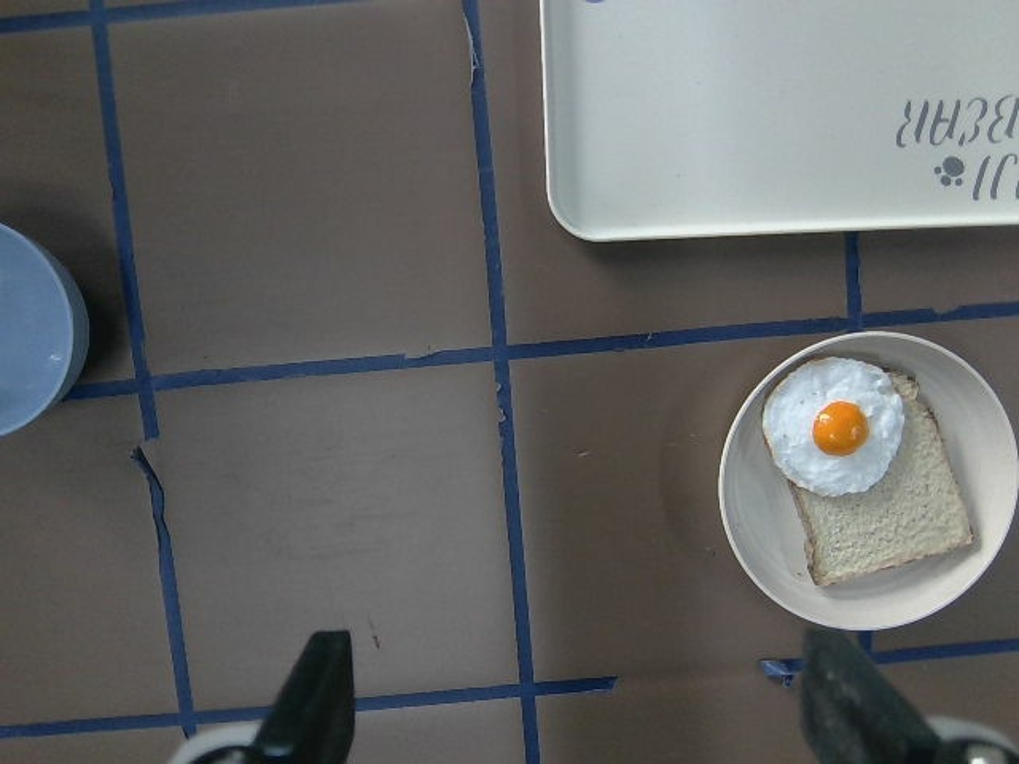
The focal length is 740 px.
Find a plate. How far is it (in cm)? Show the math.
Location: (766, 534)
Edges: (868, 333), (868, 629)
Size in the image = 629 - 333 = 296 px
Actual size ≈ 19.8 cm
Depth = focal length × actual size / size in the image = 740 × 19.8 / 296 = 49.5 cm
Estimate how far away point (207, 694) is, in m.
0.52
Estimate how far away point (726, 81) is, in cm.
48.1
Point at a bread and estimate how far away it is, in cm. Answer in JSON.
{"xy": [911, 518], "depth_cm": 49.0}
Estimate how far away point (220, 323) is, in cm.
49.2
